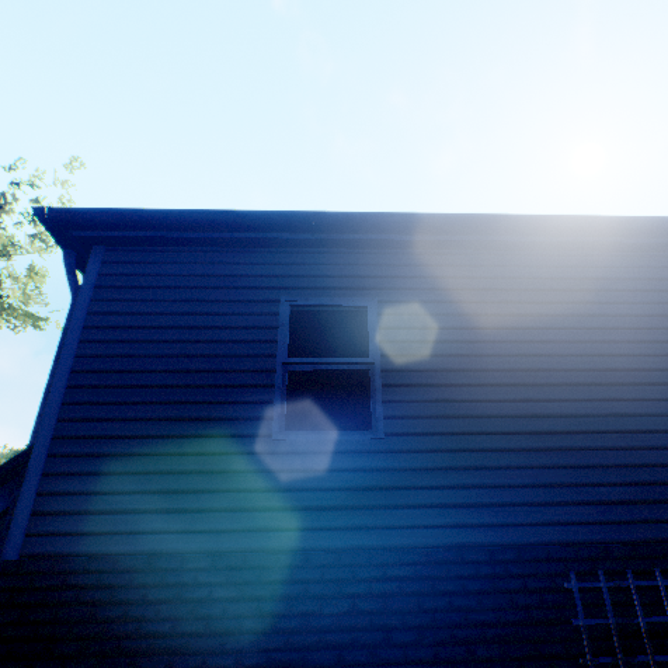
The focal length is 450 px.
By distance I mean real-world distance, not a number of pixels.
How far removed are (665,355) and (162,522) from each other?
5.19 metres

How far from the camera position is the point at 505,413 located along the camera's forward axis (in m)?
4.22

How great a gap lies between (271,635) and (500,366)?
3.18m

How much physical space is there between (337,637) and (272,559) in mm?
785

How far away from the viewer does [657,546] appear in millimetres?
3565

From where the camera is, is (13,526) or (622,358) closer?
(13,526)

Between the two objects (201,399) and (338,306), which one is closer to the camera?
(201,399)

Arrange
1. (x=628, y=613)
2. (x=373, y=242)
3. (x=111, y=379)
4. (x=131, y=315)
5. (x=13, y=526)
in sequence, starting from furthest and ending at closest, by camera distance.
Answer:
(x=373, y=242), (x=131, y=315), (x=111, y=379), (x=13, y=526), (x=628, y=613)

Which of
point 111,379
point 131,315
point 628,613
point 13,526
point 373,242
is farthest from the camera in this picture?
point 373,242

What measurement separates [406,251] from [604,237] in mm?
2293

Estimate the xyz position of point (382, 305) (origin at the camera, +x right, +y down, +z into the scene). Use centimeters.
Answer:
(53, -30, 488)

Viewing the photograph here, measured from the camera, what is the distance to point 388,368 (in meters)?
4.48

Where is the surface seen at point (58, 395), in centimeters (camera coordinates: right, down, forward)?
(-258, 59, 434)

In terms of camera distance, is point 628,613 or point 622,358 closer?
point 628,613

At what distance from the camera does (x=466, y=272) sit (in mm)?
5104

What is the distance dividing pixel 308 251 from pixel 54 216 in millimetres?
2622

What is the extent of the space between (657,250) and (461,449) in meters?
3.55

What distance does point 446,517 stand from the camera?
3720 mm

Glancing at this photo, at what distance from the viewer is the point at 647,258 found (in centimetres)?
521

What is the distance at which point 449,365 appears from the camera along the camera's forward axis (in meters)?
4.49

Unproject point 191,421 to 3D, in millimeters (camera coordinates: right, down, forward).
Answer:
(-1322, 830, 4203)

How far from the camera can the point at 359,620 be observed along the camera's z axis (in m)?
3.32

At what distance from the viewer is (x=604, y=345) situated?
4.60m
